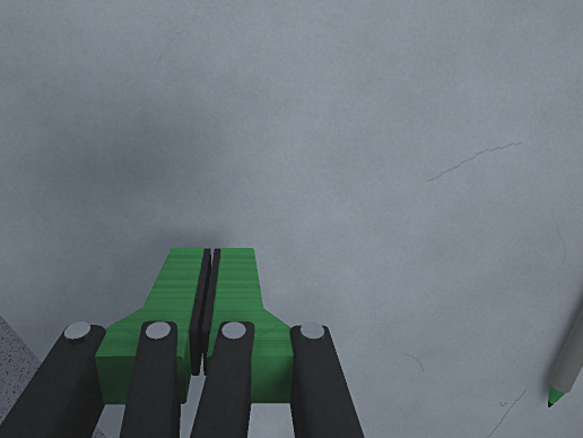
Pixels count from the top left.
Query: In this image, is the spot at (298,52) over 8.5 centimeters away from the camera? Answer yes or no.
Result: yes
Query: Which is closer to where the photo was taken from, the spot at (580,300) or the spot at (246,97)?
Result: the spot at (246,97)
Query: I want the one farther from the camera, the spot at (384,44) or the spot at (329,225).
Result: the spot at (329,225)
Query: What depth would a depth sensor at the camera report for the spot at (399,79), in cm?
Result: 12.8 centimeters
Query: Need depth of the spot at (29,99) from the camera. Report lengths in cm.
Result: 12.3 centimeters
